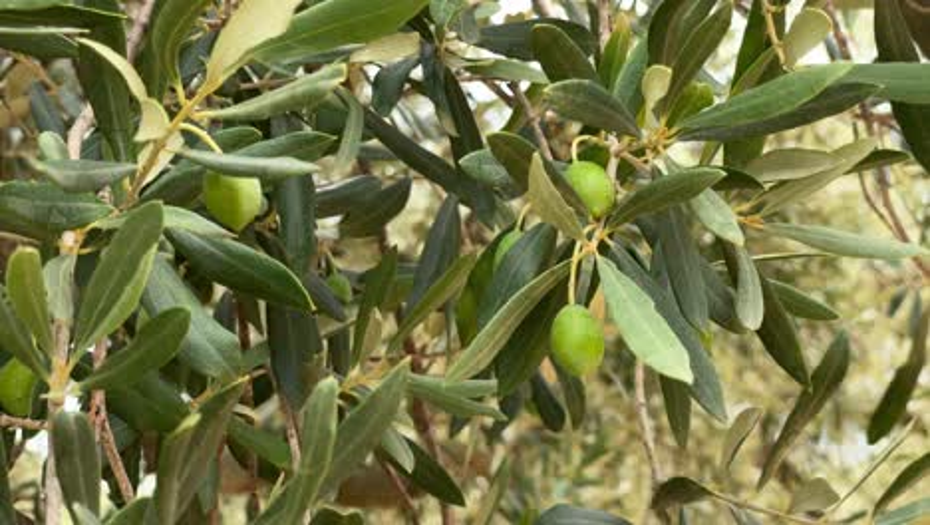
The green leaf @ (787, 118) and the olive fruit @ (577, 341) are 0.101 m apart.
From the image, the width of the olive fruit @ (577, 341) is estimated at 0.015 m.
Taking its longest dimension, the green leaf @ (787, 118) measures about 0.061 m.
